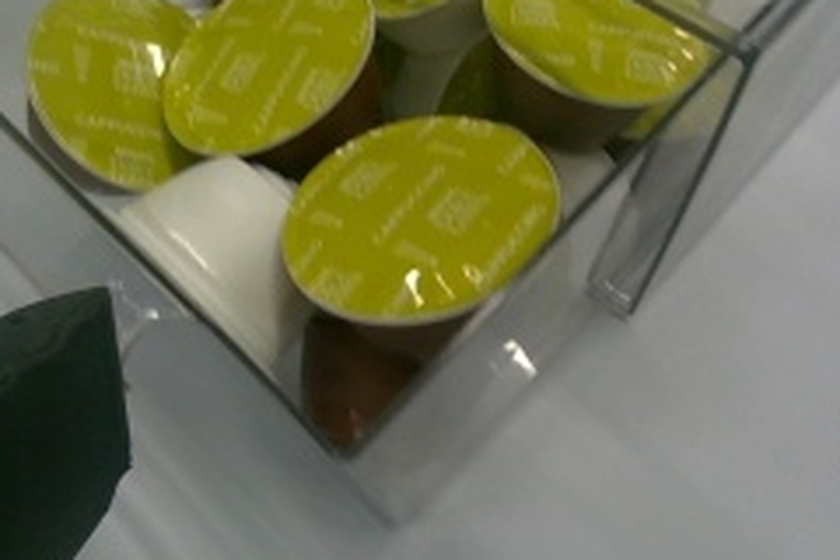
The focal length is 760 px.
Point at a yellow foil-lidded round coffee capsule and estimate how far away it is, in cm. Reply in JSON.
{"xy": [106, 33], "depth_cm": 17.3}
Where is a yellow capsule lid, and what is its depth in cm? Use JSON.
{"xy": [603, 50], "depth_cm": 16.8}
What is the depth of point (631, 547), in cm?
19.8
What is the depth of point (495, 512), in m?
0.20
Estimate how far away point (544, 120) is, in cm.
17.3
